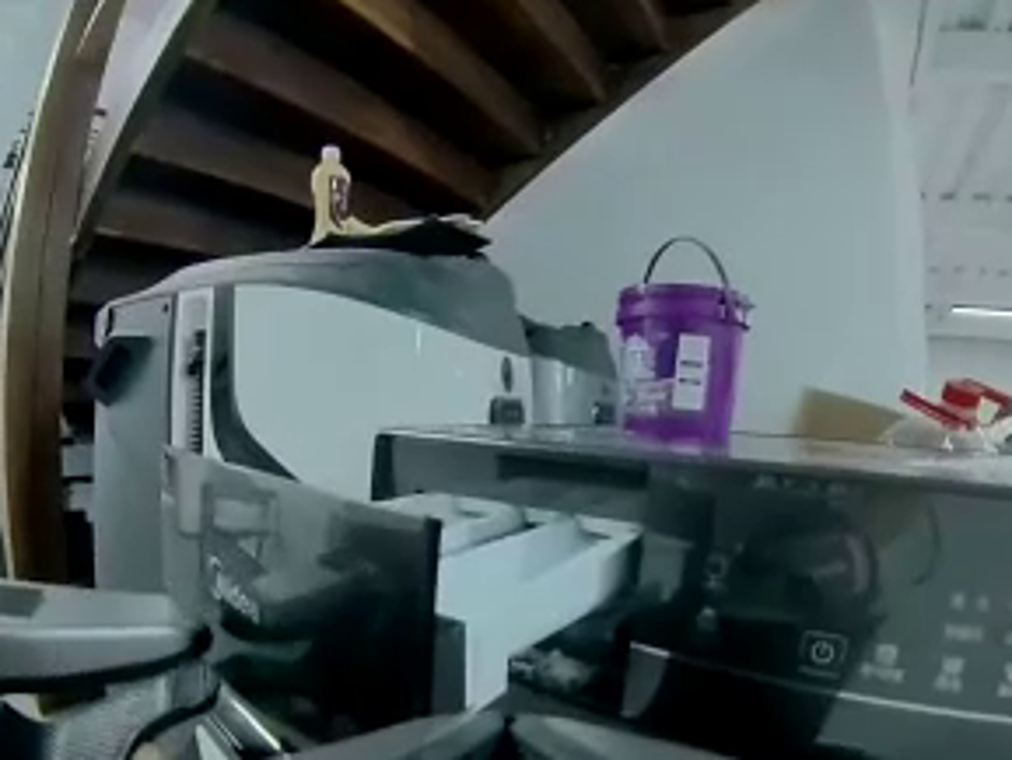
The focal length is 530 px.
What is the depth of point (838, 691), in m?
0.196
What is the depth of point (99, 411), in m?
0.721
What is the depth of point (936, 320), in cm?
490.9
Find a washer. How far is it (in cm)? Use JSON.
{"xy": [961, 593], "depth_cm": 17.1}
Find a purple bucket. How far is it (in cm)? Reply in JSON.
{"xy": [677, 348], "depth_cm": 57.6}
